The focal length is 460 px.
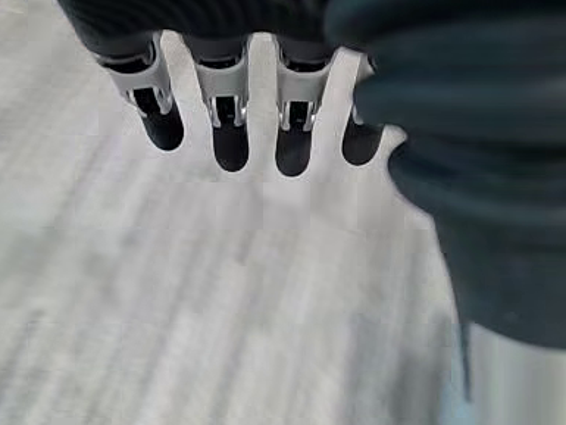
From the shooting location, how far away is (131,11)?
0.281 feet

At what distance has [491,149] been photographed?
0.209 feet

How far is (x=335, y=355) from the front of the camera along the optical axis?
0.62 m

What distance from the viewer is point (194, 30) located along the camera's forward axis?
0.292ft

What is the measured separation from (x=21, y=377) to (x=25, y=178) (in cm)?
26.4

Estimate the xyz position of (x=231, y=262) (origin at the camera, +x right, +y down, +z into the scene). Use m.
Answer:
(-0.073, 0.071, 0.642)

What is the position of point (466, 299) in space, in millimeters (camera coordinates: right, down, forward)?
(31, 15, 79)

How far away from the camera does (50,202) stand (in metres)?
0.62

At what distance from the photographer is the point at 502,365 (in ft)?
0.26

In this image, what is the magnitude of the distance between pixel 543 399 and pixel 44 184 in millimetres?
670

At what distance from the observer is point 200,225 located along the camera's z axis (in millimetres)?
654

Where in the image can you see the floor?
[15, 296]

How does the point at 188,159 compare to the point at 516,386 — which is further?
the point at 188,159

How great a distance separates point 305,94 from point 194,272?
50.3 cm

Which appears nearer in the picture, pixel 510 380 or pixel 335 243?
pixel 510 380

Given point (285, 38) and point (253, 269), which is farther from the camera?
point (253, 269)

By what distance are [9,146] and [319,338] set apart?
1.668 ft

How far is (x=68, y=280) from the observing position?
58.4 centimetres
